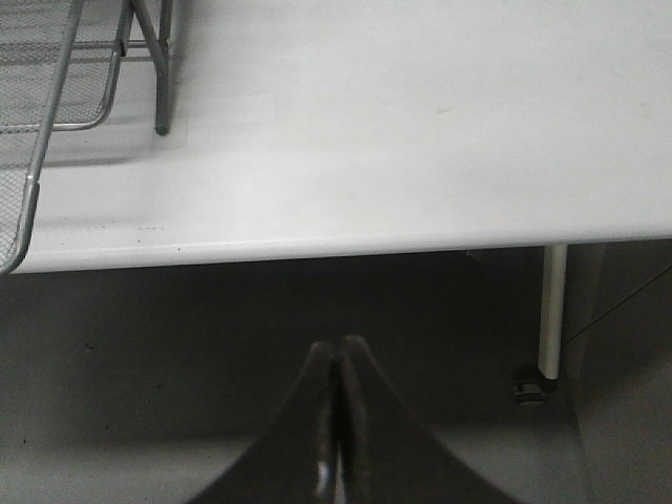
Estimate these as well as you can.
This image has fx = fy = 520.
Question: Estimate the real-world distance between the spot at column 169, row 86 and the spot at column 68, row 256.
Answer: Going straight from the spot at column 169, row 86 to the spot at column 68, row 256 covers 0.175 m.

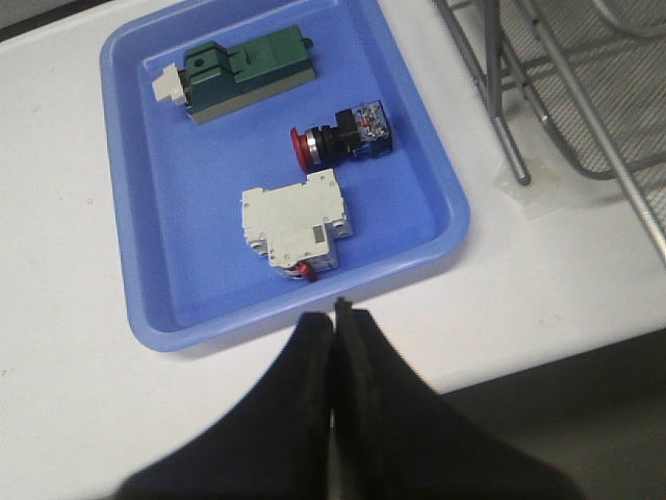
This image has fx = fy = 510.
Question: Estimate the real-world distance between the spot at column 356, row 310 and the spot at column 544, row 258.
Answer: Going straight from the spot at column 356, row 310 to the spot at column 544, row 258 covers 0.280 m.

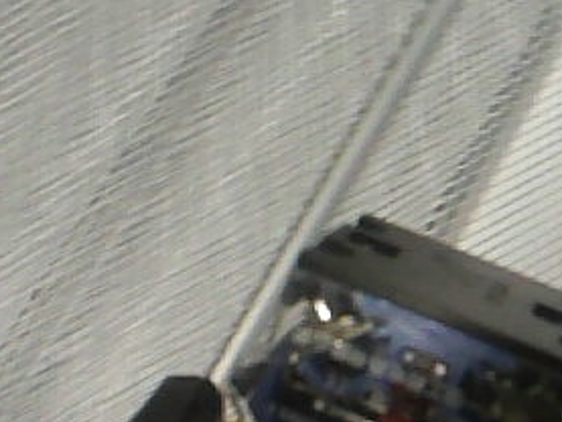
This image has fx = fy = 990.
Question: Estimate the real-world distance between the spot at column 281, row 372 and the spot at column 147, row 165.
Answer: Going straight from the spot at column 281, row 372 to the spot at column 147, row 165 covers 0.245 m.

